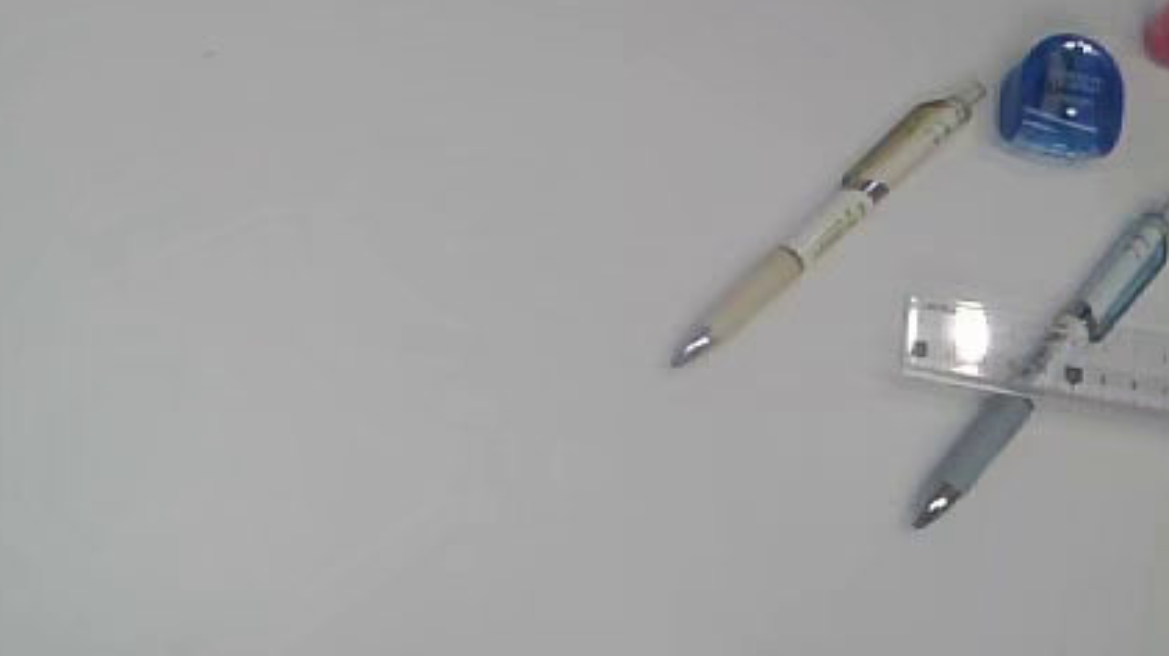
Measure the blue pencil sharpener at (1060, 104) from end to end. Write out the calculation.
True span ≈ 4.2 cm
Opposite edges: (1060, 34), (1060, 159)
Apparent span = 159 - 34 = 125 px
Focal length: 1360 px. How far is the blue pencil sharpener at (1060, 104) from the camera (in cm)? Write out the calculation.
Distance from the camera = focal length × true span / apparent span = 1360 × 4.2 / 125 = 45.7 cm
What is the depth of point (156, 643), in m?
0.42
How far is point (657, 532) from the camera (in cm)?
43.2
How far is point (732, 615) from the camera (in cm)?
42.7
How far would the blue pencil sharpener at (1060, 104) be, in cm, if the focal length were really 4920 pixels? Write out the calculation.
Distance from the camera = focal length × true span / apparent span = 4920 × 4.2 / 125 = 165.3 cm
